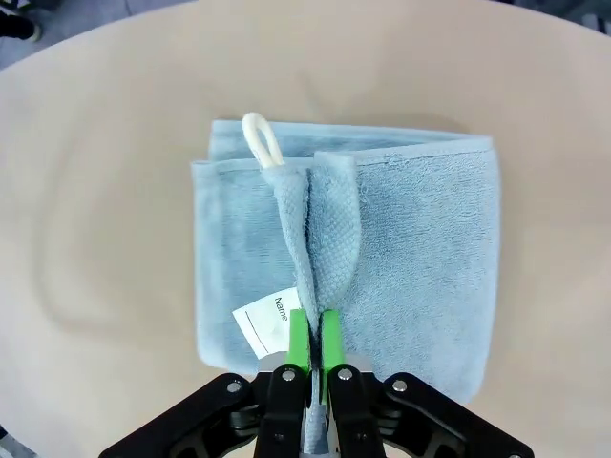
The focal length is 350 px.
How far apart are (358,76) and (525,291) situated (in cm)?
19.0

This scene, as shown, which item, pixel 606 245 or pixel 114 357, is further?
pixel 114 357

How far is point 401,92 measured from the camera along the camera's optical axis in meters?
0.203

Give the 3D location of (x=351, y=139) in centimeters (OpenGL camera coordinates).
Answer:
(2.8, 6.1, -21.0)

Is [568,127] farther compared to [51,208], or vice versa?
[51,208]

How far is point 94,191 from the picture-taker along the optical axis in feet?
0.832

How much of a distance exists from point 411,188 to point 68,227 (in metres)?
0.291

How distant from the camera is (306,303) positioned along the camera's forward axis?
0.461 feet

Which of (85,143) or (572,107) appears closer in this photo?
(572,107)

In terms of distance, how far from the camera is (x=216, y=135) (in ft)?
0.741

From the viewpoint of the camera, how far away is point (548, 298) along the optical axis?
0.696 feet

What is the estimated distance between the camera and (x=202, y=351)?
24.4 cm

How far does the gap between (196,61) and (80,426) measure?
454 mm

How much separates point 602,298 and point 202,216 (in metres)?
0.319

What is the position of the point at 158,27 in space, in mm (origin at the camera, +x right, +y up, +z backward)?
(-115, 163, -216)

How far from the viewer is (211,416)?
87 mm

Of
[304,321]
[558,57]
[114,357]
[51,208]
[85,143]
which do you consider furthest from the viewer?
[114,357]

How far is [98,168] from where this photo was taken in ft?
0.815

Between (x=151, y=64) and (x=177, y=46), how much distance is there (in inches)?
0.99

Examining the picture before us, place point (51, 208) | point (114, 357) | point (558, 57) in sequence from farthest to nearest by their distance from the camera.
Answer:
point (114, 357) → point (51, 208) → point (558, 57)

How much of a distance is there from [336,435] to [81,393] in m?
0.388

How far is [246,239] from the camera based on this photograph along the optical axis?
0.749 ft

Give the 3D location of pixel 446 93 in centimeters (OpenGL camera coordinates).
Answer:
(9.0, 9.3, -19.8)
